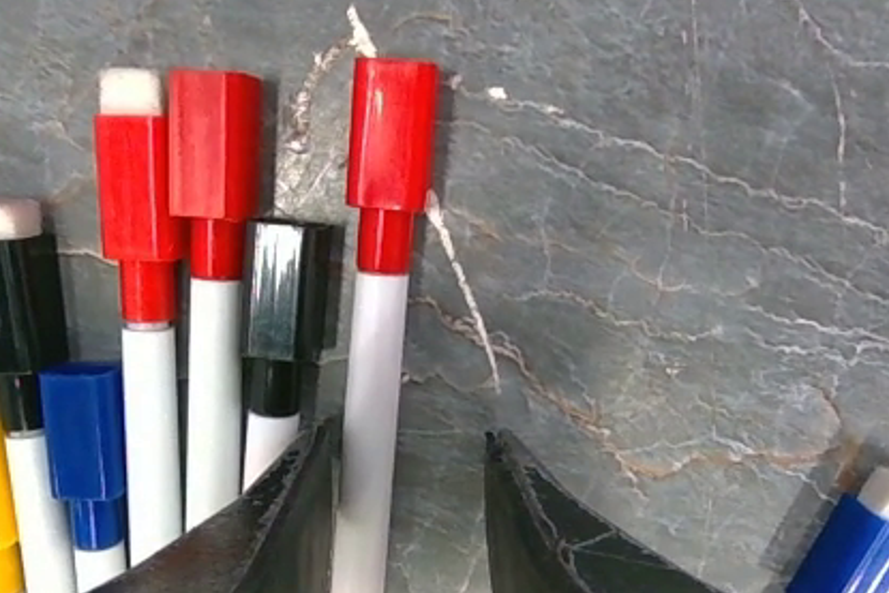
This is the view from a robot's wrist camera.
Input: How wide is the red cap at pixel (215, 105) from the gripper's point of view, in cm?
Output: 1.4
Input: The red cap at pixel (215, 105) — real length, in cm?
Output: 3.3
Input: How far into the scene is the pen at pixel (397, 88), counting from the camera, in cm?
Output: 12.9
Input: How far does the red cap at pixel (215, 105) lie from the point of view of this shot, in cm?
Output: 13.1
